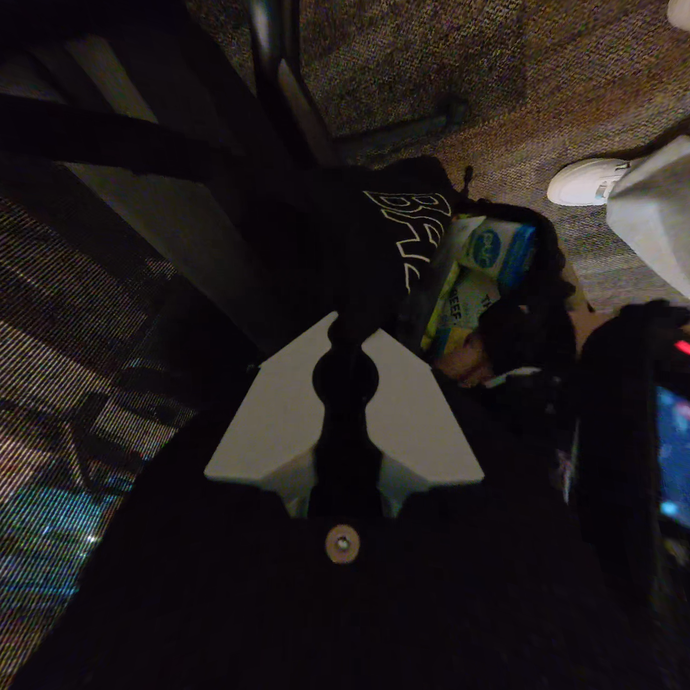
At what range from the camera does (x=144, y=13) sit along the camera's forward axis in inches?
8.32

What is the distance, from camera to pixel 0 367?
155mm

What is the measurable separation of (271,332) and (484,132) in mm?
733

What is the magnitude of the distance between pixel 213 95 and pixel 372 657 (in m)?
0.371

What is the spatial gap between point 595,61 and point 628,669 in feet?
2.949

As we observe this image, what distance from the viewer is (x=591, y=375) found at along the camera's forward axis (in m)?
0.113

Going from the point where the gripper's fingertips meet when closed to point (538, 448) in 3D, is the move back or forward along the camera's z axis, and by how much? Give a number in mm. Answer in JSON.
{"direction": "back", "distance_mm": 22}

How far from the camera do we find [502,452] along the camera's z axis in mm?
70

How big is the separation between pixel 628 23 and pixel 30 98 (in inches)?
34.56

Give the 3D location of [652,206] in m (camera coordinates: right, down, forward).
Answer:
(0.573, -0.258, 0.541)

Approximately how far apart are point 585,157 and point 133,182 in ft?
2.967

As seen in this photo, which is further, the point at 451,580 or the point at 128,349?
the point at 128,349

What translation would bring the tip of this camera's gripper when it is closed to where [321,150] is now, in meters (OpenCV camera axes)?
(-0.030, -0.232, 0.214)

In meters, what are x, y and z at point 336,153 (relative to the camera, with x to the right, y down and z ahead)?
(-0.010, -0.249, 0.376)

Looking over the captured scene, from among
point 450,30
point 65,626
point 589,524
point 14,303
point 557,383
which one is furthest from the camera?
point 450,30

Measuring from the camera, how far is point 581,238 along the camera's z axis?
0.812 metres

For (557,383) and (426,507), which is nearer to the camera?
(426,507)

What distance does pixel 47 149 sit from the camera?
16.8 cm

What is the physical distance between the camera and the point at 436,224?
19.4 centimetres

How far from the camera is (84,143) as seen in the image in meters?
0.180

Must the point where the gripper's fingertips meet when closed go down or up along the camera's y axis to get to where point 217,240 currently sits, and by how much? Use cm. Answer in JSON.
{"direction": "up", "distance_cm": 8.2}

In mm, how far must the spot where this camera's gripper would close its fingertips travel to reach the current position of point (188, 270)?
170

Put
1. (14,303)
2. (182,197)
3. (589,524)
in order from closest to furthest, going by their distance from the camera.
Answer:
(589,524)
(14,303)
(182,197)

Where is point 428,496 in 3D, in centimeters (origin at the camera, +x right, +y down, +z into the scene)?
(1.8, 3.2, 6.1)

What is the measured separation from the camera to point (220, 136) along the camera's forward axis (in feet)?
0.878

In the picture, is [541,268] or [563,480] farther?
[541,268]

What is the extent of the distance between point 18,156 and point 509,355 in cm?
30.3
